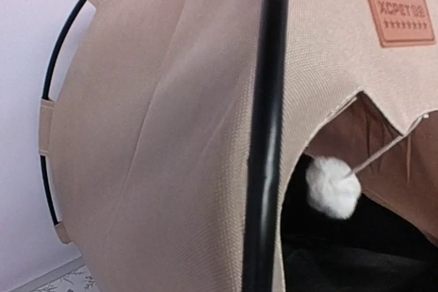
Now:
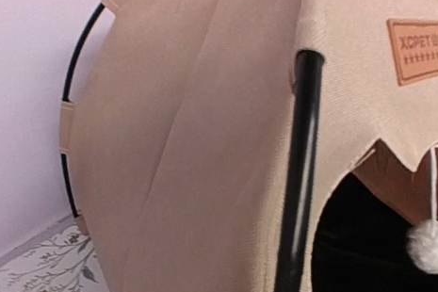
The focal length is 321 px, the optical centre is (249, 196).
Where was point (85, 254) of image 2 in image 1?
hidden
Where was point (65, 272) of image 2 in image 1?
hidden
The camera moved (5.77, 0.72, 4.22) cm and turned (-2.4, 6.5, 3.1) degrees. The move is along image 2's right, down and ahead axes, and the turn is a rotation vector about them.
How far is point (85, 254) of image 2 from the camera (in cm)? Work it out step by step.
Same point in image 1: hidden, so can't triangulate
Depth: about 39.1 cm
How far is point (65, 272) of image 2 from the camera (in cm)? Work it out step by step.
Same point in image 1: hidden, so can't triangulate
Depth: about 37.0 cm
